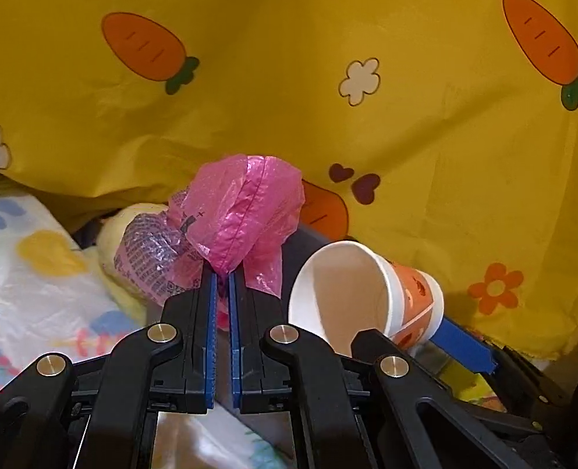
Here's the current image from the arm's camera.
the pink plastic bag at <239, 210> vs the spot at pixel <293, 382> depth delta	1.5 inches.
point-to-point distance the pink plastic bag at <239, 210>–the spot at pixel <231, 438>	8.6 inches.
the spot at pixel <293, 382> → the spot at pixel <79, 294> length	11.4 inches.
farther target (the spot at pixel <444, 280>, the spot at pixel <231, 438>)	The spot at pixel <444, 280>.
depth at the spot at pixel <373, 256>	6.8 inches.
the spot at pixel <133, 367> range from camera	2.7 inches.
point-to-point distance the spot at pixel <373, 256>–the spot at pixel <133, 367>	5.1 inches.
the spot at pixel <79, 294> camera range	11.3 inches.
